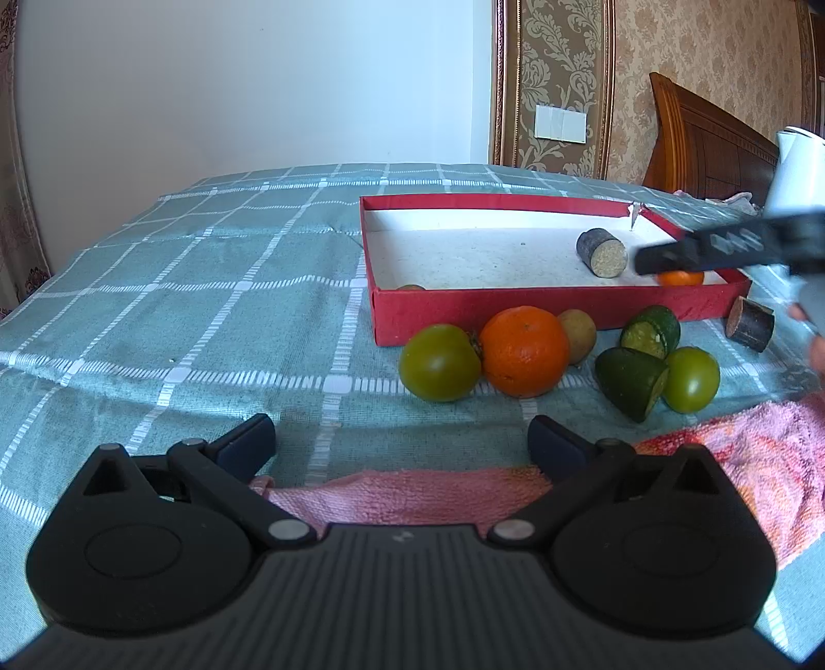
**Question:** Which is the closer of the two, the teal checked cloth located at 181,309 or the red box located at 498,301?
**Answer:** the red box

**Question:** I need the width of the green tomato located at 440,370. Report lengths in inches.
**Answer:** 1.3 in

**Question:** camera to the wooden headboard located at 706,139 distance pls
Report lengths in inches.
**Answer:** 36.6 in

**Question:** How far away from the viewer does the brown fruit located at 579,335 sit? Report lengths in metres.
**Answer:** 0.182 m

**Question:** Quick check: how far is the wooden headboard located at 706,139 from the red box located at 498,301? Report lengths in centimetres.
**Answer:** 143.2 cm

